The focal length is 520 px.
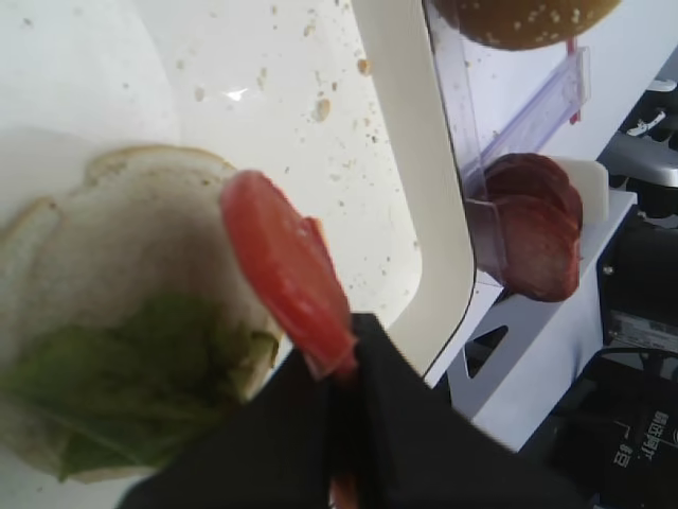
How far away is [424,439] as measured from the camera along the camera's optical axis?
6.8cm

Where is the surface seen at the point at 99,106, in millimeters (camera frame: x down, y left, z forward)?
(-31, 60, 131)

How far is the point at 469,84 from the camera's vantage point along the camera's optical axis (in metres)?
0.262

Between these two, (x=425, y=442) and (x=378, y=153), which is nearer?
(x=425, y=442)

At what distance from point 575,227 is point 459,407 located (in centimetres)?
26.5

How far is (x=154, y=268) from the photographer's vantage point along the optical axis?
135 mm

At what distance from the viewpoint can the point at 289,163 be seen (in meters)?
0.181

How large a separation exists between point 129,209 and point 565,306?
13.49 inches

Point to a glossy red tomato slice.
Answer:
(283, 271)

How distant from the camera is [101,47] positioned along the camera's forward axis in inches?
5.06

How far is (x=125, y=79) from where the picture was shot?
13.4 centimetres

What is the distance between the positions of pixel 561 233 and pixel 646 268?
0.697 ft

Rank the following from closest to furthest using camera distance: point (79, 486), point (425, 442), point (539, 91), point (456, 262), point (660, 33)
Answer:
point (425, 442)
point (79, 486)
point (456, 262)
point (539, 91)
point (660, 33)

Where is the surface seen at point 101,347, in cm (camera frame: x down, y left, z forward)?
(2.7, 5.6, 12.1)

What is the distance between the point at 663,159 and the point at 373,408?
0.997m

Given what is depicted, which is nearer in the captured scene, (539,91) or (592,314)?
(539,91)

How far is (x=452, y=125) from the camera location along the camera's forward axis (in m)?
0.209

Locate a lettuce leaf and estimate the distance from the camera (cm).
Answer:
(128,367), 12.5 cm

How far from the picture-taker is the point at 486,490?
0.054 meters
